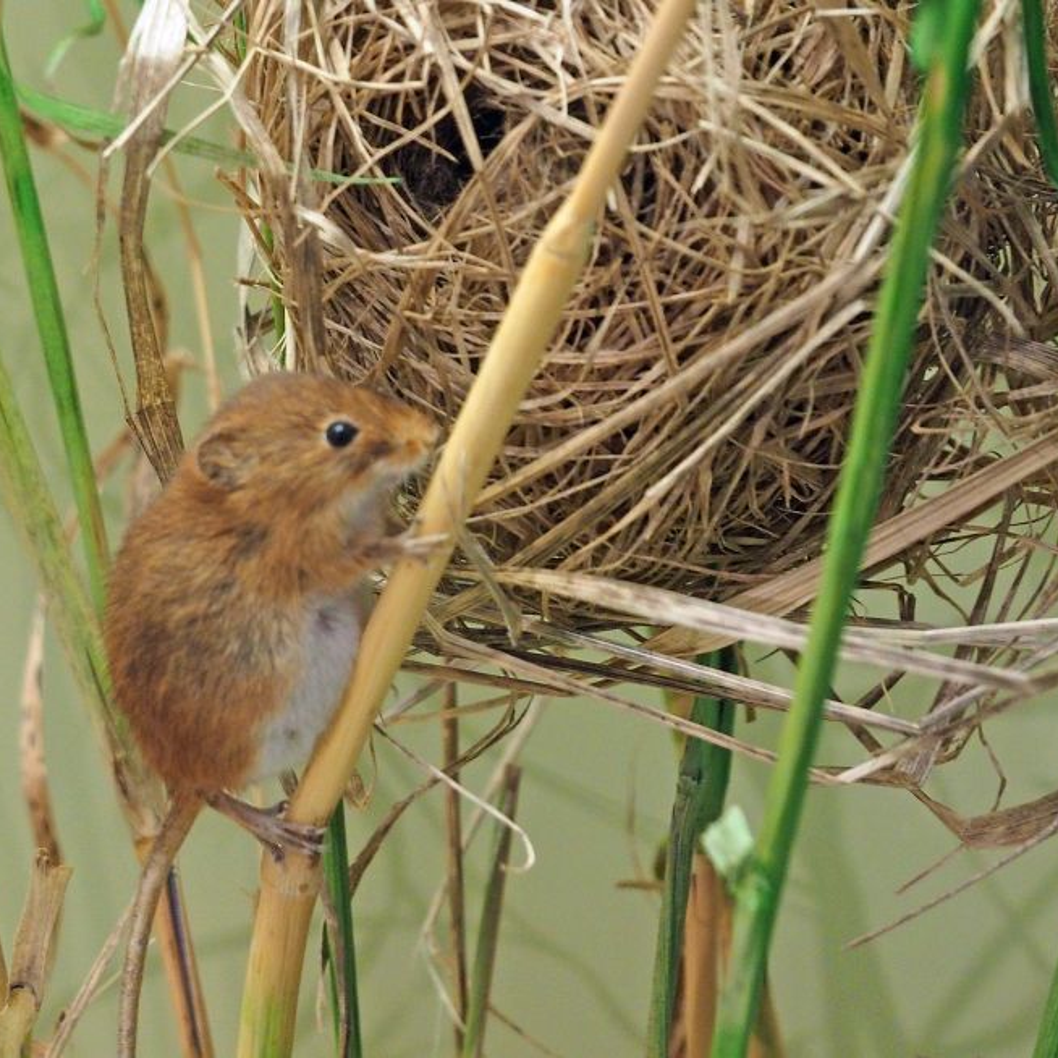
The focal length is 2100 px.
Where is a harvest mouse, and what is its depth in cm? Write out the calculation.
Position in the image: (251, 596)
Opposite edges: (125, 1032), (334, 382)
Apparent size = sqrt((334 - 125)^2 + (1032 - 382)^2) = 683 px
Real size ≈ 6.6 cm
Depth = focal length * real size / apparent size = 2100 * 6.6 / 683 = 20.3 cm
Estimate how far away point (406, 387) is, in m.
0.202
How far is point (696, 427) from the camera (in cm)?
18.6
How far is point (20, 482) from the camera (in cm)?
19.3
